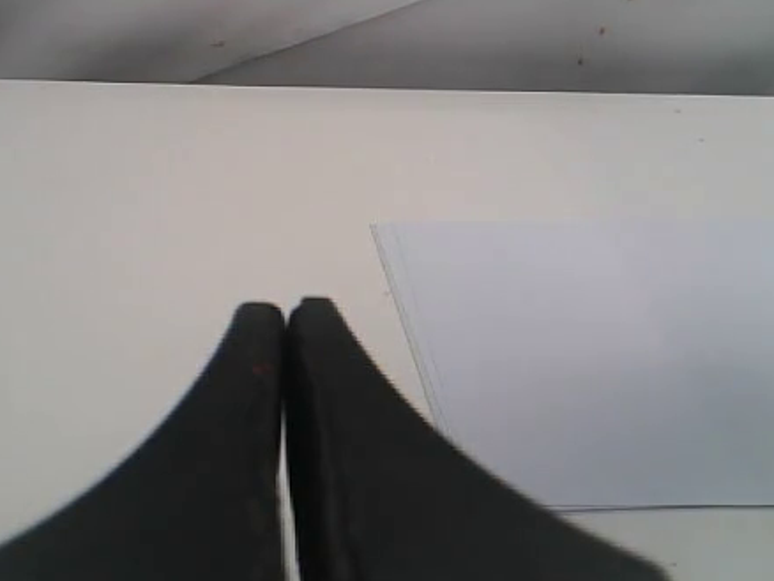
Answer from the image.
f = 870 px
Would you say the paper @ (621,364) is less than 36 in from the gripper's fingertips? (yes/no) Answer: yes
